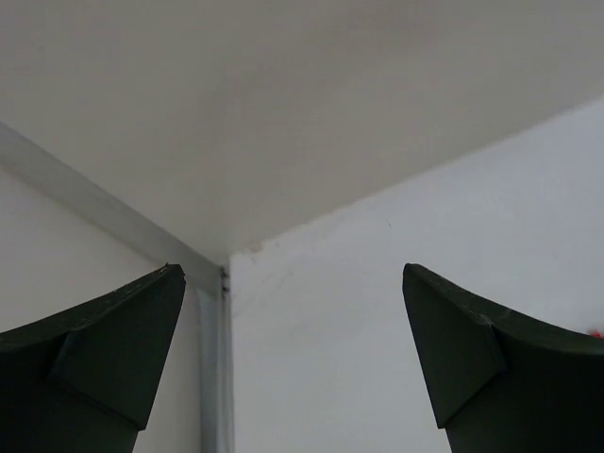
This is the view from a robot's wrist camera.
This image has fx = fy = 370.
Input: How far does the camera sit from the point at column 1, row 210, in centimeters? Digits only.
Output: 41.1
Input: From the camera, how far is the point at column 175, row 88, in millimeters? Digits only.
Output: 390
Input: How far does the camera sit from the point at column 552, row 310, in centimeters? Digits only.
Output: 40.7
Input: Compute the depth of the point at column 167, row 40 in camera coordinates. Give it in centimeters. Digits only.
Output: 34.9
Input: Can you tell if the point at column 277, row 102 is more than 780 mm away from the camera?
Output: No
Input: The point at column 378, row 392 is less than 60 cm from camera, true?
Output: Yes
